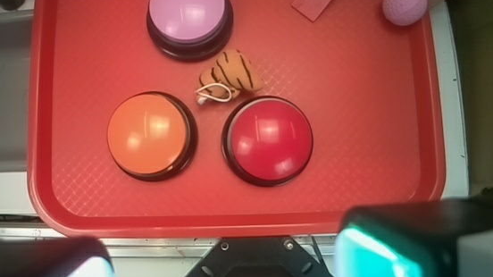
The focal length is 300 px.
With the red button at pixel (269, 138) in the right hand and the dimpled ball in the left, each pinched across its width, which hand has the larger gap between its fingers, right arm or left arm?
Right arm
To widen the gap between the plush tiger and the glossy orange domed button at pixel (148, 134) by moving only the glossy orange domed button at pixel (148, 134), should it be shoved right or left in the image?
Left
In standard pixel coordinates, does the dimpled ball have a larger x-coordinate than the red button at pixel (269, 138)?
Yes
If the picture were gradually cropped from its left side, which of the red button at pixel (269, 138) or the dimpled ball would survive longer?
The dimpled ball
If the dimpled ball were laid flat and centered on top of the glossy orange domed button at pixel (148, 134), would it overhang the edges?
No
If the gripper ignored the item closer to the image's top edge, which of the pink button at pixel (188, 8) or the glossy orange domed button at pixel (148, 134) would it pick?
The glossy orange domed button
